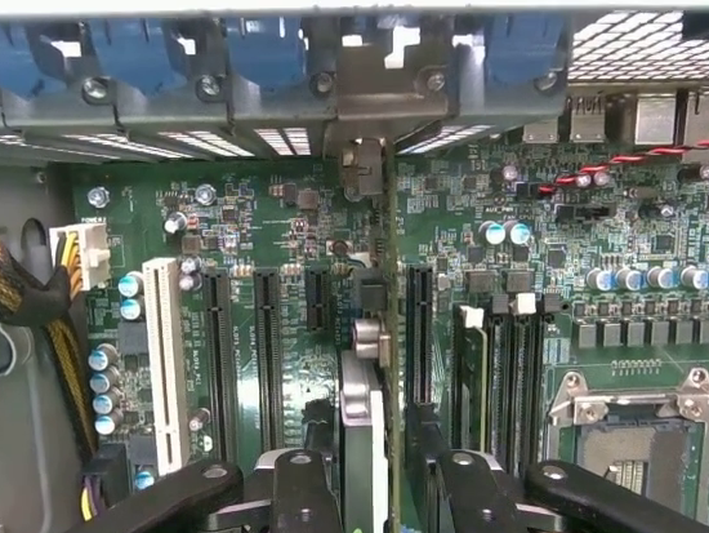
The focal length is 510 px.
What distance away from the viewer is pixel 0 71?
0.253 ft

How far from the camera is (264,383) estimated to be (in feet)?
0.684

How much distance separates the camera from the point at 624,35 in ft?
0.384

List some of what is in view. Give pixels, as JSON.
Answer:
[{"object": "gpu", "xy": [366, 426]}]

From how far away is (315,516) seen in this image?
0.084 metres

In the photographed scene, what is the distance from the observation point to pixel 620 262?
213mm

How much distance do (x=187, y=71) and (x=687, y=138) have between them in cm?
17.1

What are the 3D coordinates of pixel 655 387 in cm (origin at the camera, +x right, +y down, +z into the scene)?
(13.1, 5.3, 22.2)

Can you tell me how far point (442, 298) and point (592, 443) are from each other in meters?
0.093

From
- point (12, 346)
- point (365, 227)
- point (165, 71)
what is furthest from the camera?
point (365, 227)

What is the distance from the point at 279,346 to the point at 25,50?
0.490 feet

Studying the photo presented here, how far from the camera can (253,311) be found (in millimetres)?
205

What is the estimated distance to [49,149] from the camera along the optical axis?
0.428 ft

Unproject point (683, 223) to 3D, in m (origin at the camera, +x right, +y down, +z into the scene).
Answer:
(0.137, -0.018, 0.212)

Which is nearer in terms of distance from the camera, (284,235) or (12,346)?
(12,346)

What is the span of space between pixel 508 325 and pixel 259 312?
10.1 centimetres

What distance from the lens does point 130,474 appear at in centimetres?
20.8

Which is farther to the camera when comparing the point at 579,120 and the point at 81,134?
the point at 579,120
